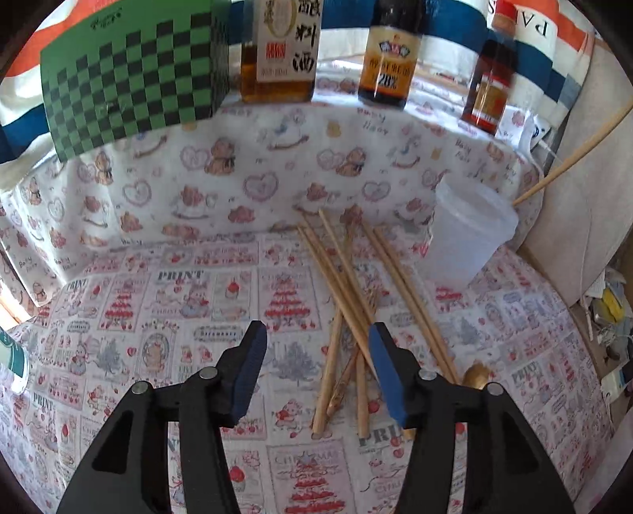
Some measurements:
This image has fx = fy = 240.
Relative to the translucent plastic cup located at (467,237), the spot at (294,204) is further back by 2.6 inches.
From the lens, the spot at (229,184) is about 8.6 inches away.
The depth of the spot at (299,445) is 5.3 inches.
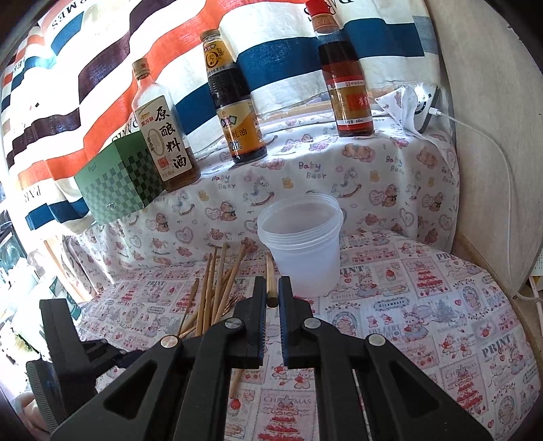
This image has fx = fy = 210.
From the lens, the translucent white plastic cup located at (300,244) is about 7.8 inches away.
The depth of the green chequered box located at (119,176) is 11.0 inches.
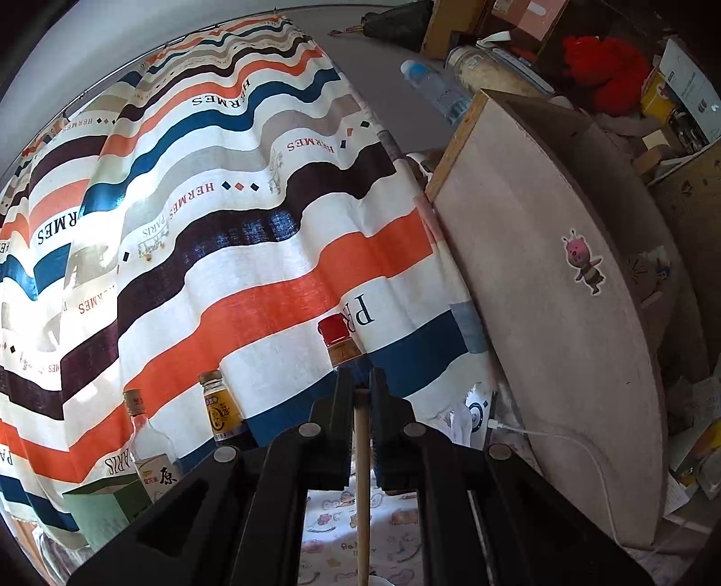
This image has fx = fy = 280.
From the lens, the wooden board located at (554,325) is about 8.2 inches away.
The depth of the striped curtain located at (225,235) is 13.2 inches.
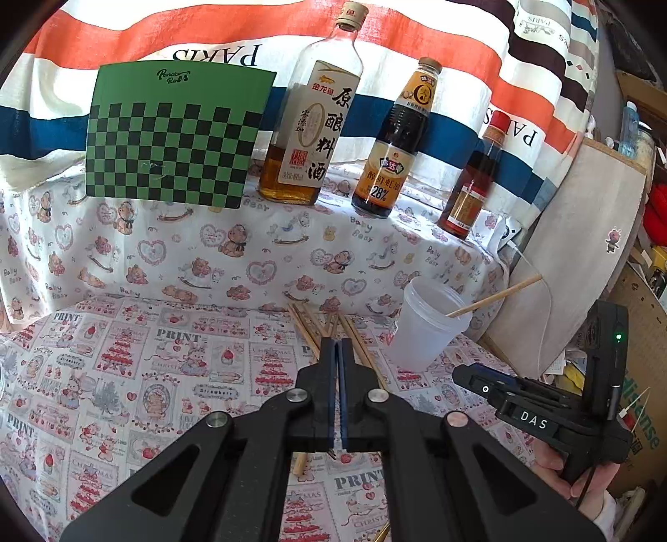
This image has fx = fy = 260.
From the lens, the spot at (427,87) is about 9.7 inches away.
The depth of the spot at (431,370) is 13.3 inches.
